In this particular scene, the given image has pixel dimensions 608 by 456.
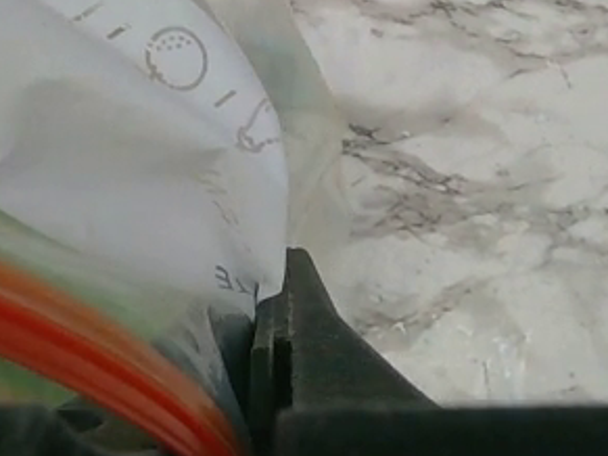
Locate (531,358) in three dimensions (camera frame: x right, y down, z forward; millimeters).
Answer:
(121, 69, 443)

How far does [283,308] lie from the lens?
0.111m

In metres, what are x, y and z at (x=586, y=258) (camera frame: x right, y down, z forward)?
(0.155, 0.016, 0.456)

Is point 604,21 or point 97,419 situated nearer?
point 97,419

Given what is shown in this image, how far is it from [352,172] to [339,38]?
8.0 centimetres

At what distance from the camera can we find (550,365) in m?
0.443

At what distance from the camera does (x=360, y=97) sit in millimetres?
464

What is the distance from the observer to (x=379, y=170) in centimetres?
45.7

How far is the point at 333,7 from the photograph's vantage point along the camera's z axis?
473mm

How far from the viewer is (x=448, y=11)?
478 mm

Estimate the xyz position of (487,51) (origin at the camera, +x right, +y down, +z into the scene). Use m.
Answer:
(0.108, -0.103, 0.475)

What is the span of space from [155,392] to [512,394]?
383 mm

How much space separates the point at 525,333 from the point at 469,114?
125mm

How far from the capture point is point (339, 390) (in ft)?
0.276

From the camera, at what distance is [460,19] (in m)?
0.477

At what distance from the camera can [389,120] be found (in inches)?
18.20

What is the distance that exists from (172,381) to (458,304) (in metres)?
0.372

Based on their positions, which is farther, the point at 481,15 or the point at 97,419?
the point at 481,15

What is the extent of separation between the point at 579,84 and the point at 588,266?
4.19 inches
